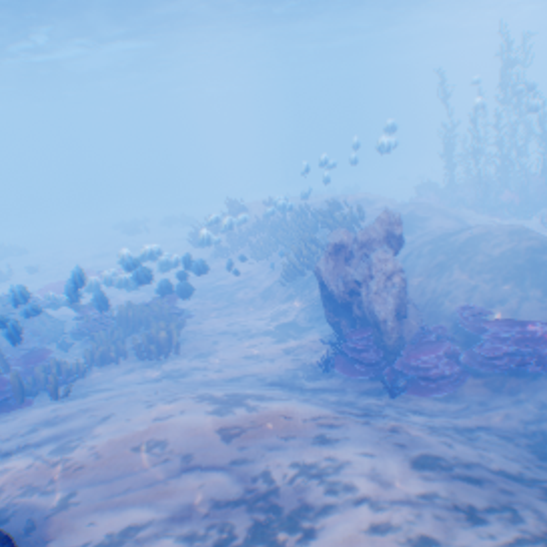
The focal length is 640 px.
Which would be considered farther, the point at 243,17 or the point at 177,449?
the point at 243,17

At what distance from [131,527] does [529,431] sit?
6.00 meters

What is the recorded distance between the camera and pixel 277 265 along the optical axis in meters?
22.1

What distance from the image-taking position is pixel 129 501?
232 inches

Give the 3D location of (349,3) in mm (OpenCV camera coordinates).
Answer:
(5108, -17627, 42785)

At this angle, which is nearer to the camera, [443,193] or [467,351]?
[467,351]

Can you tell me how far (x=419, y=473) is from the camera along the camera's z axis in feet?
19.1

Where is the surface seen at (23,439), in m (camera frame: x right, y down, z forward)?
(-3.28, 2.22, 8.54)

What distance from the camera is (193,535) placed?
5.21 meters

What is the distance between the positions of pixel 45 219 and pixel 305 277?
66297 millimetres

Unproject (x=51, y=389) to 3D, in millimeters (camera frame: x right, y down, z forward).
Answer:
(-4260, 2279, 12504)

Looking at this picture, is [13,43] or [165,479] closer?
[165,479]

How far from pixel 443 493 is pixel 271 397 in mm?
3580

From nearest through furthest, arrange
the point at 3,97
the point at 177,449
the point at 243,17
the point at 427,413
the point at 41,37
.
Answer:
the point at 177,449 < the point at 427,413 < the point at 41,37 < the point at 243,17 < the point at 3,97

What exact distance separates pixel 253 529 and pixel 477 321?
8203 mm

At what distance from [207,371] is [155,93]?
72065 millimetres

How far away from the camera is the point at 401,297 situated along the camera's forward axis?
12.1m

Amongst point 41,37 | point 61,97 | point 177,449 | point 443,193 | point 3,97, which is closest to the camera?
point 177,449

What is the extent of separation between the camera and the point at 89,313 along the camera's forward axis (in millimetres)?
18342

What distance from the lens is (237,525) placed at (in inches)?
206

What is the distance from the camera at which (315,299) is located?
17618 mm

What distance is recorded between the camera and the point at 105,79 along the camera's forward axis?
61.5 m

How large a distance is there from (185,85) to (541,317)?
70535 mm
